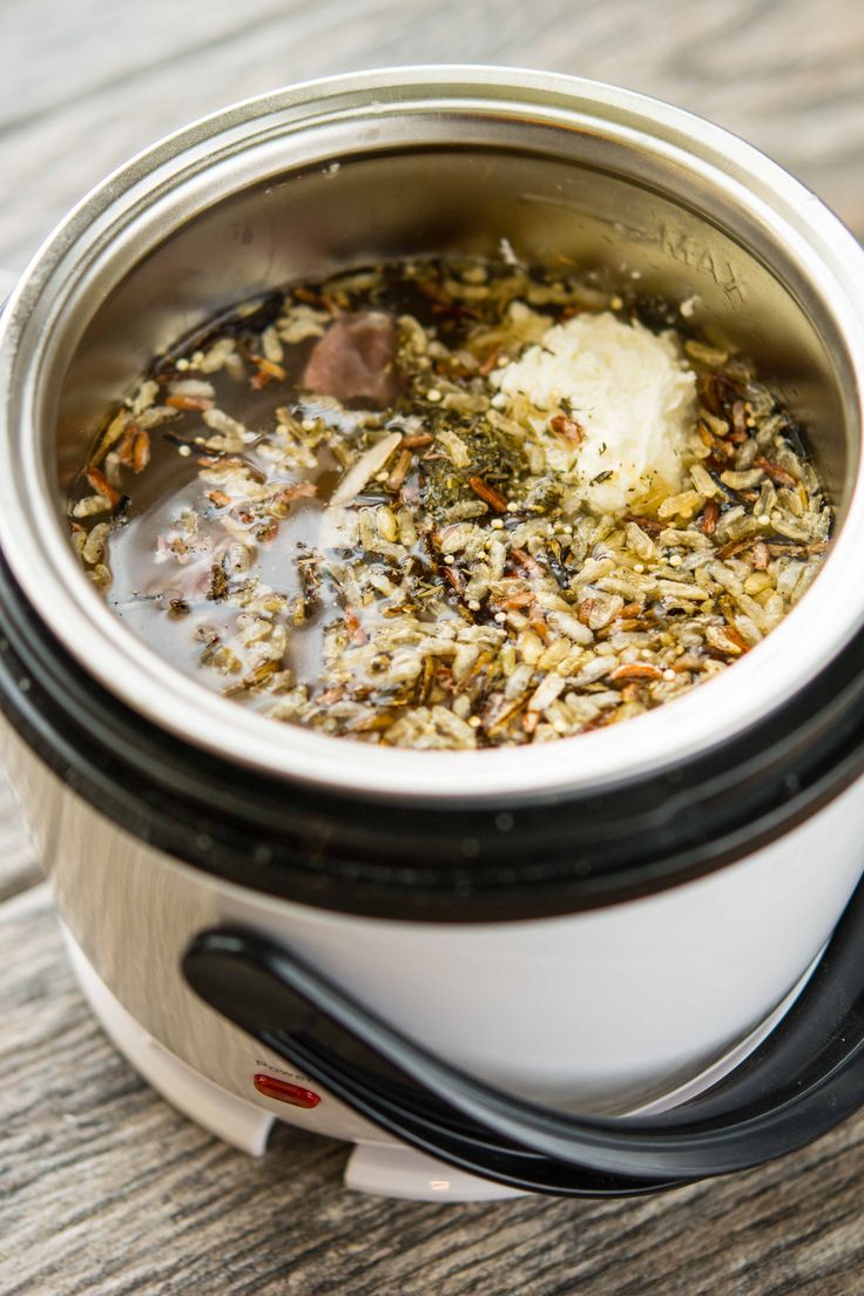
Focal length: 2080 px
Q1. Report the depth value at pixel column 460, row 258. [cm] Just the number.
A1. 38.9

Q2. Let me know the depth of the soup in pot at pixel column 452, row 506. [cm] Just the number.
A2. 34.2

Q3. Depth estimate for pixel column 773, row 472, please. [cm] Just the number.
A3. 34.8

